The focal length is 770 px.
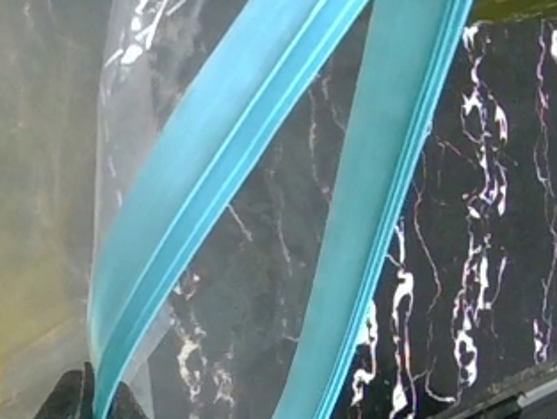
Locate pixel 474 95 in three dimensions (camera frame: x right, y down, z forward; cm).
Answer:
(12.8, -7.6, 57.8)

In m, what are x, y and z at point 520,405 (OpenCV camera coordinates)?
(0.181, 0.152, 0.630)

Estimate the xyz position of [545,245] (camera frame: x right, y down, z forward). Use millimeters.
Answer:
(199, 30, 647)

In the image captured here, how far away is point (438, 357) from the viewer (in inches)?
22.09

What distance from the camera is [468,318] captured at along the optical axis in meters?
0.583

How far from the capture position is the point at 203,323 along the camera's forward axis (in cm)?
41.9

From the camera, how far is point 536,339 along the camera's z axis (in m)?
0.646

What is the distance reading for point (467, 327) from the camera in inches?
22.97

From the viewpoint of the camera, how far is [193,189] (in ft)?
0.354

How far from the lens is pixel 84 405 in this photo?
0.113m

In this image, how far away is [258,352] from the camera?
443 mm

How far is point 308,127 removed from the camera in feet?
1.534

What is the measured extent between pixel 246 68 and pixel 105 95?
0.270 meters
